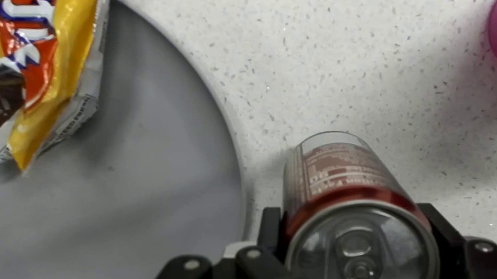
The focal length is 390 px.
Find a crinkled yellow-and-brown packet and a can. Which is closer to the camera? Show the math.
Crinkled yellow-and-brown packet: pixel (29, 103), depth ≈ 17.9 cm
Can: pixel (363, 247), depth ≈ 14.2 cm
Depths: 14.2 < 17.9
Answer: can
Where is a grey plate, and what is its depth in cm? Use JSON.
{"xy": [57, 240], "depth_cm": 27.7}
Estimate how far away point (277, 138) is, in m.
0.25
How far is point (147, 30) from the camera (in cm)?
21.7
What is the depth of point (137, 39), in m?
0.22
